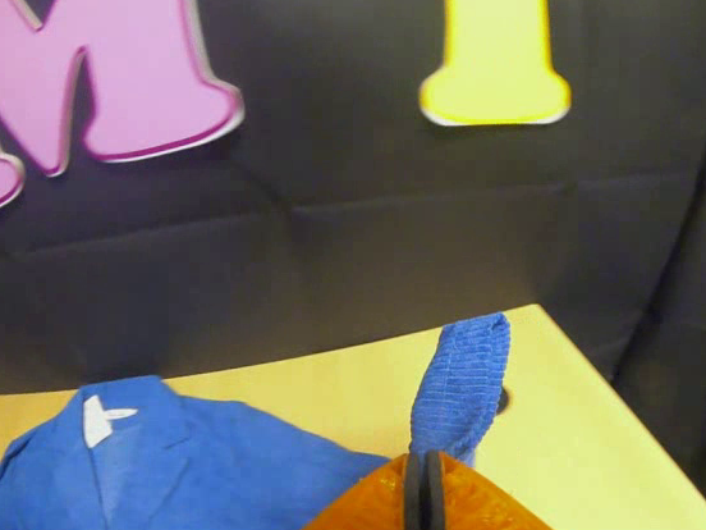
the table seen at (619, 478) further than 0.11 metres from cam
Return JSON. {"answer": true}
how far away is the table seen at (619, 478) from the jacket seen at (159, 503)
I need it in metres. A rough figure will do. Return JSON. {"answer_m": 0.43}
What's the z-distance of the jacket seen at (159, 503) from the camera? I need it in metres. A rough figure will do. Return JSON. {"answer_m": 0.31}
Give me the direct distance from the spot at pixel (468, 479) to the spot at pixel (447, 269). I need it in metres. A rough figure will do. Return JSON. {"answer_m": 0.37}
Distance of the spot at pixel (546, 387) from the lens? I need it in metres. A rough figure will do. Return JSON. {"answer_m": 0.38}
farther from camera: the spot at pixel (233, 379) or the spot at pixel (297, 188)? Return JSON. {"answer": "spot at pixel (233, 379)"}
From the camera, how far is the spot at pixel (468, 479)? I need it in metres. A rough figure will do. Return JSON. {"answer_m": 0.11}
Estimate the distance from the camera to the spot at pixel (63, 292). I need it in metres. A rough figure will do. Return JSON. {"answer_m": 0.40}
